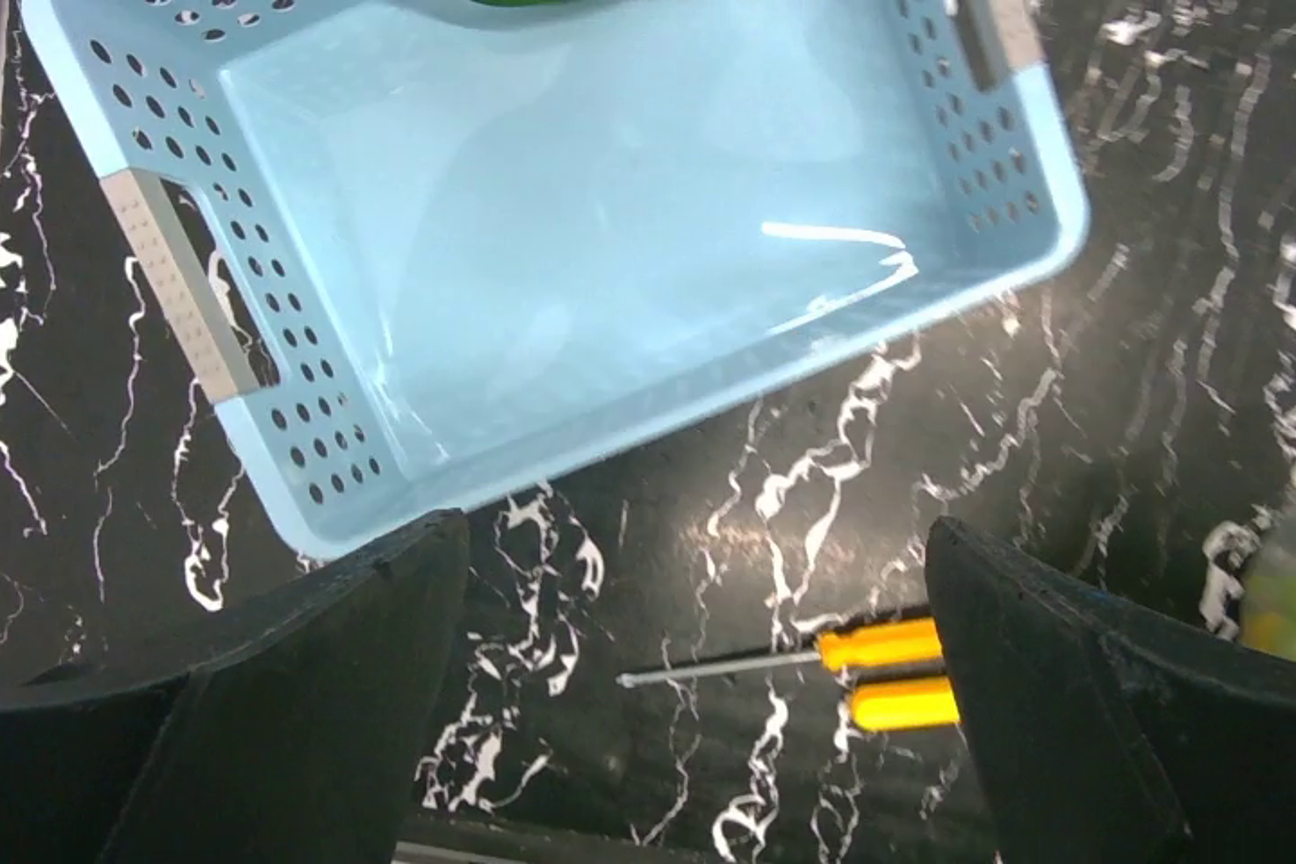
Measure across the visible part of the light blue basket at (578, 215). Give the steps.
Real span ≈ 29.3 cm
Opposite edges: (150, 279), (1041, 279)
Apparent span = 1041 − 150 = 891 px
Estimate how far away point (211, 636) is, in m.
0.087
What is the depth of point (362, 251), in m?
0.329
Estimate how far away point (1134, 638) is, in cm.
8.5
